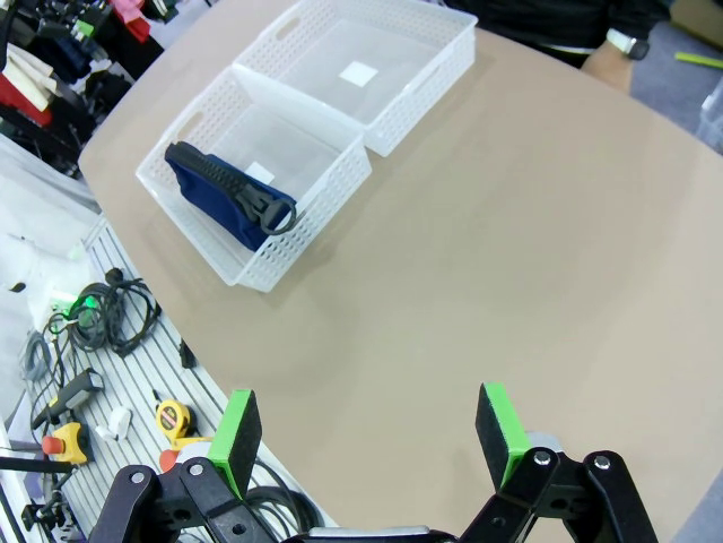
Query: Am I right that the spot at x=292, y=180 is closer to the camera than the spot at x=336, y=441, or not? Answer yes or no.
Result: No
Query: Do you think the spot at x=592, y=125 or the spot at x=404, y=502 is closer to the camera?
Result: The spot at x=404, y=502
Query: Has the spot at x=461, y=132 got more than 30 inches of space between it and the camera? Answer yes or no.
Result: No
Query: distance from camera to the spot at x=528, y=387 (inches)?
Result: 13.9 inches
